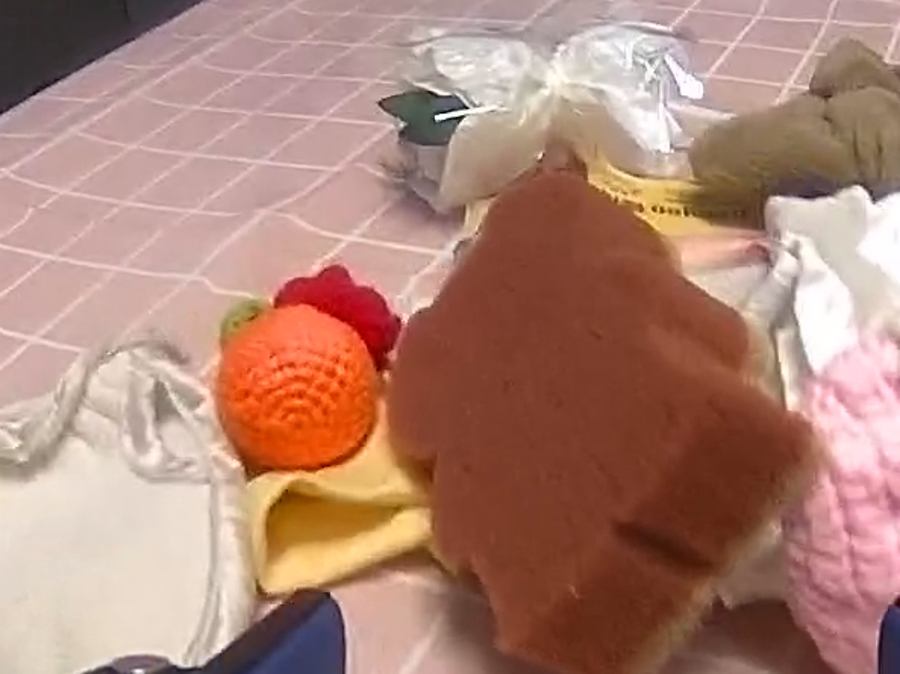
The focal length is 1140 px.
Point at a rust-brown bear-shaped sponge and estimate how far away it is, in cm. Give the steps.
Location: (587, 423)
Edges: (469, 576), (693, 287)
Size in the image = sqrt((693 - 469)^2 + (576 - 287)^2) = 366 px
Physical size ≈ 6.8 cm
Depth = focal length * physical size / size in the image = 1140 * 6.8 / 366 = 21.2 cm
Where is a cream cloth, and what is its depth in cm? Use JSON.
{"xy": [99, 506], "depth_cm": 26.0}
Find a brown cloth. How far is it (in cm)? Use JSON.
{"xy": [873, 123], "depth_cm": 30.1}
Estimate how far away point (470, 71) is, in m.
0.37
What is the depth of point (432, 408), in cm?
24.6
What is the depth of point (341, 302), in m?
0.28
